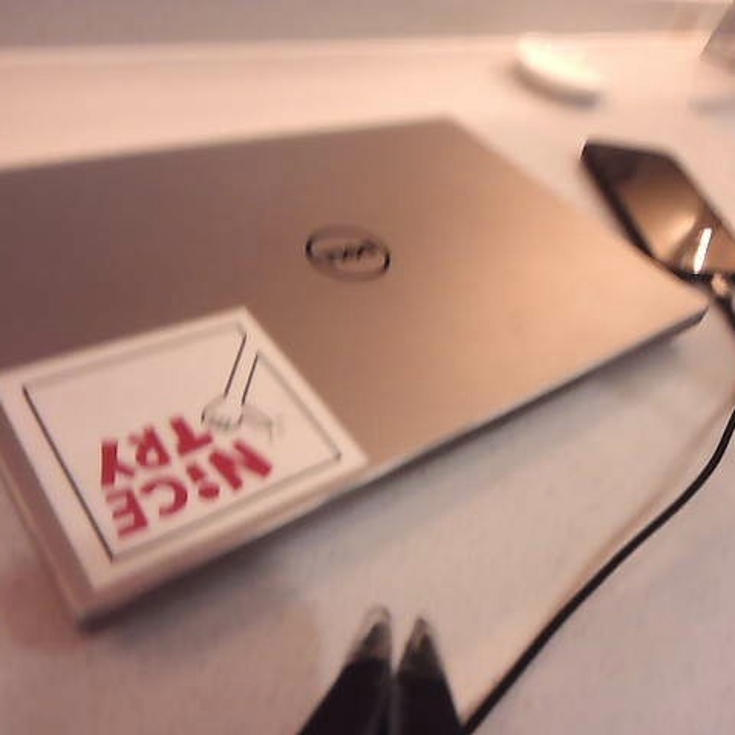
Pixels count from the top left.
Check the distance from my fingertips to the white sticker. (in m) Roughly is fine. Leave out the unit.

0.16

gripper pushed 0.9 meters where it points... still short of the phone? Return a boolean.

false

How far forward until the jaws are level with the laptop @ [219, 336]? (in m) Roughly is fine. Leave out the unit.

0.18

aim check on the laptop, tolerance 0.044 meters
Return a boolean.

false

to reach the phone do the jaws go right? Return a boolean.

true

